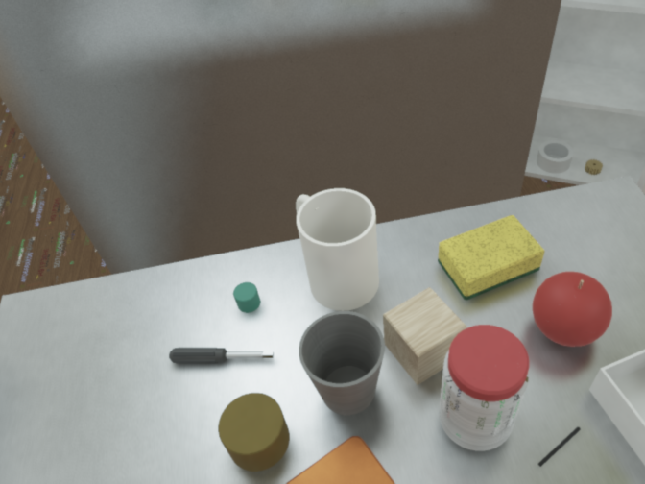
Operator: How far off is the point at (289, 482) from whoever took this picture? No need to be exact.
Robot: 47 centimeters
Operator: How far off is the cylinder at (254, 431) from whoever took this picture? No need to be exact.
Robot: 47 centimeters
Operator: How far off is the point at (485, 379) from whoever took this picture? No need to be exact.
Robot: 41 centimeters
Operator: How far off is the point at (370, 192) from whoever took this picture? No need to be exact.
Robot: 99 centimeters
